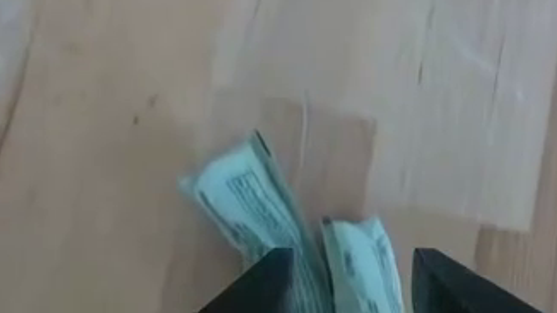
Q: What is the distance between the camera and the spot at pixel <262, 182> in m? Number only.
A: 0.132
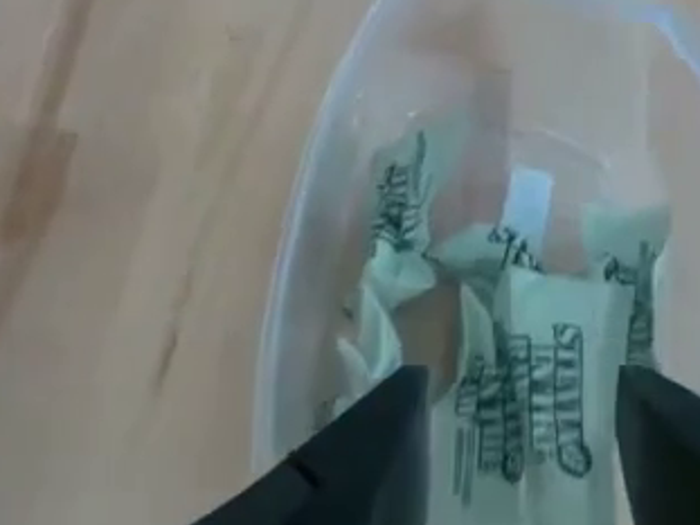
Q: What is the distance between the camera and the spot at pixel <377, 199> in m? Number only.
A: 0.182
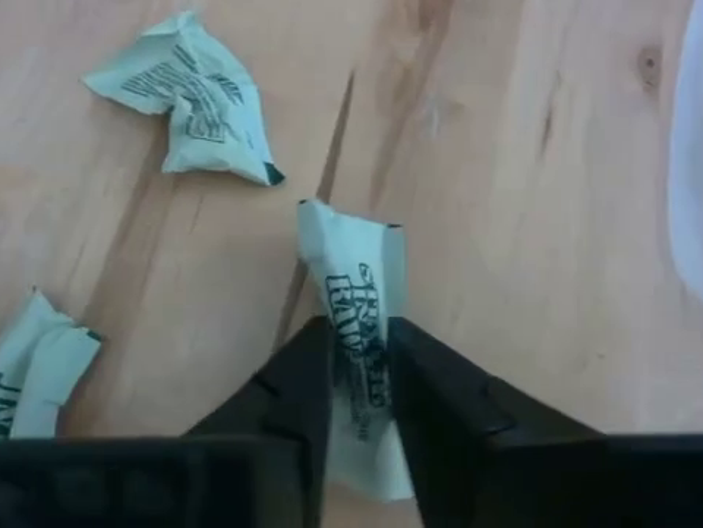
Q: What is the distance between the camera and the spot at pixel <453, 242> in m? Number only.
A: 0.121
